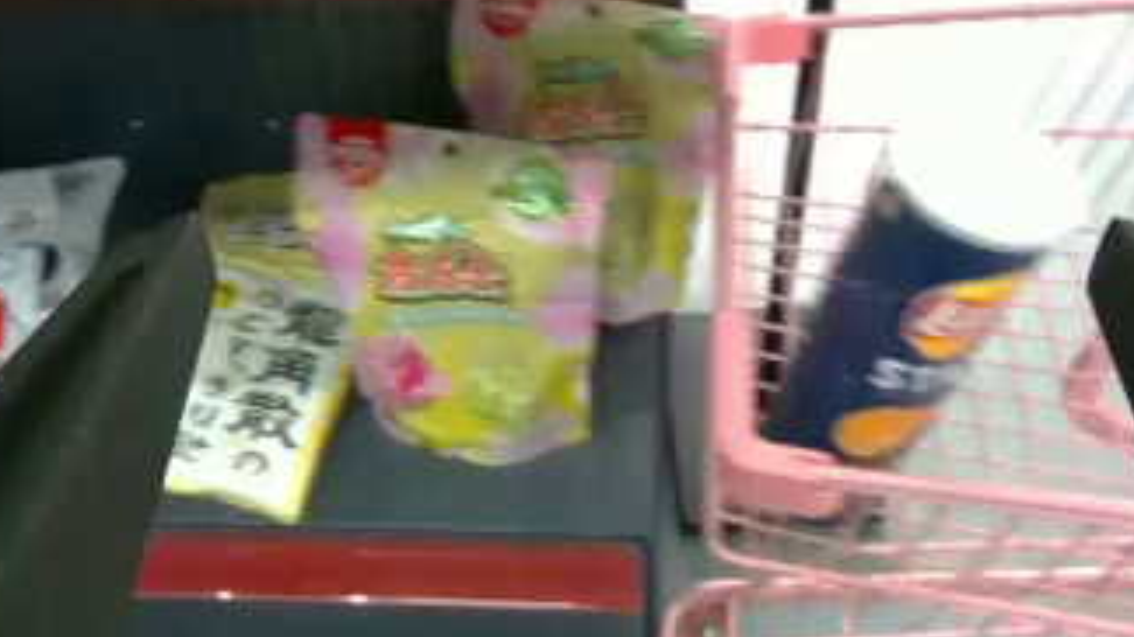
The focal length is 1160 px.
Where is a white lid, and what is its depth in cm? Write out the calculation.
Pixel: (988, 176)
Opposite edges: (891, 176), (1086, 197)
Apparent span = √((1086 - 891)² + (197 - 176)²) = 196 px
Actual span ≈ 7.0 cm
Depth = focal length · actual span / apparent span = 1160 · 7.0 / 196 = 41.4 cm
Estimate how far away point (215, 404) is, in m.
0.69
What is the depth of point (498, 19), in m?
0.70
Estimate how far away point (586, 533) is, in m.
0.66
